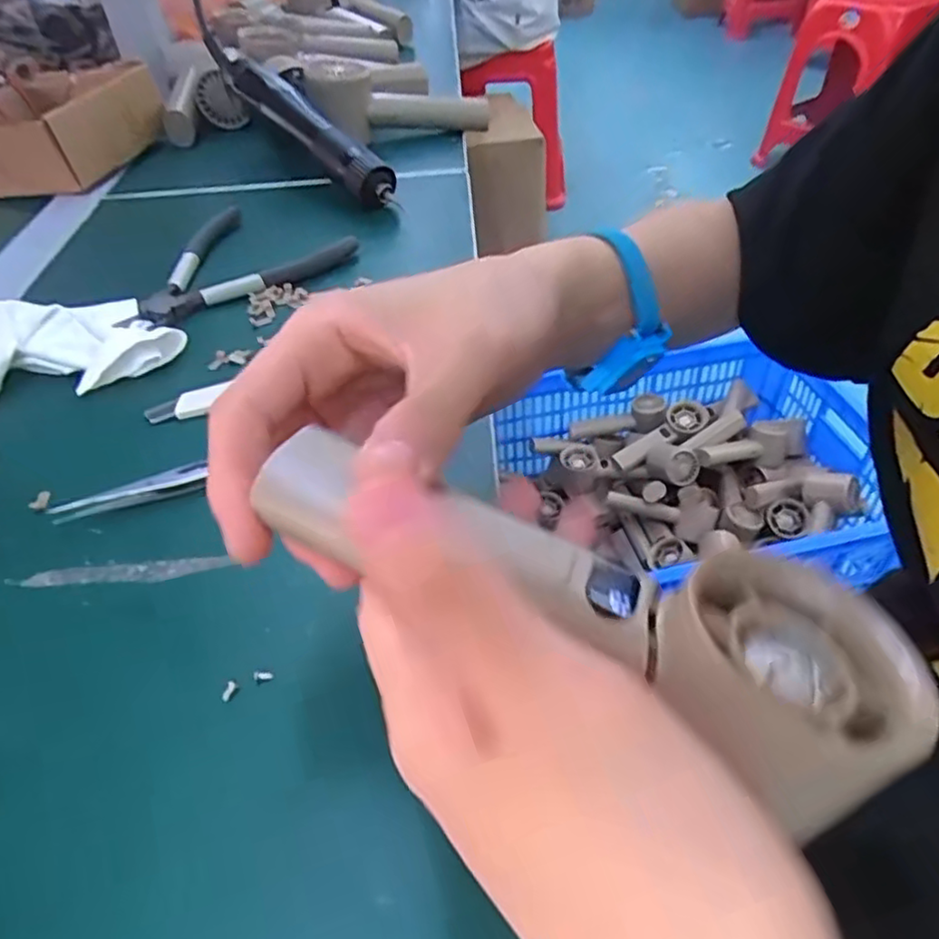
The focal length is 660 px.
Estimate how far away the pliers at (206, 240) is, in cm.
43.2
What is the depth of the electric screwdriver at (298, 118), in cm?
52.6
